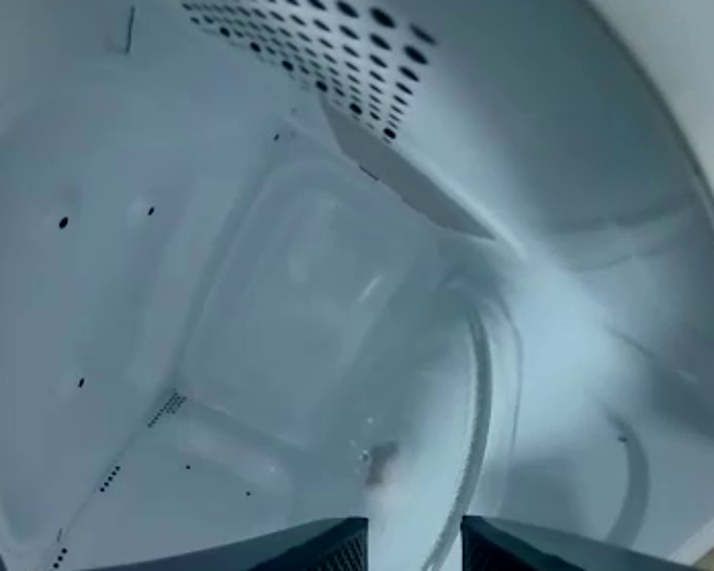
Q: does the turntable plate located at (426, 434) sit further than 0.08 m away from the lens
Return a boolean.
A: True
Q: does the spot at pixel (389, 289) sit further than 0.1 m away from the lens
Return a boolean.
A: True
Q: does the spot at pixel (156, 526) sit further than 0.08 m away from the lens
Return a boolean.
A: True
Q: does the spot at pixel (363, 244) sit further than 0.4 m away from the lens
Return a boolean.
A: False
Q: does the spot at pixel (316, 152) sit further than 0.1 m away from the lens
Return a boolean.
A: True
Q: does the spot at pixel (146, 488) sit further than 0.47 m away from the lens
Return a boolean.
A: False
